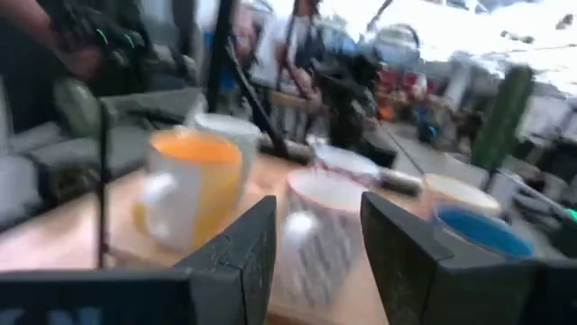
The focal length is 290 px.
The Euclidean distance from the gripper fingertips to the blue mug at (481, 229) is 259 millimeters.
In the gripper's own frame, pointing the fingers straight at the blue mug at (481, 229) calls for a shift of 180 millimeters to the right and 110 millimeters down.
